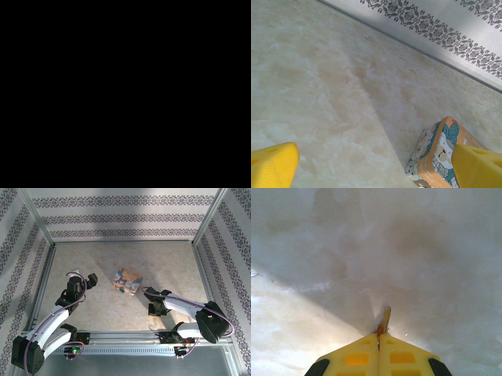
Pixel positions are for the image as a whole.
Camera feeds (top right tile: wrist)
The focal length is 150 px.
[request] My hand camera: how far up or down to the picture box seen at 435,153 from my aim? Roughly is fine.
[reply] Down: 12 cm.
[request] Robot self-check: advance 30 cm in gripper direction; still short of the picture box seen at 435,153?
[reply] Nope.
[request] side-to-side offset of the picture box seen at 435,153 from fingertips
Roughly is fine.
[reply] Right: 10 cm.
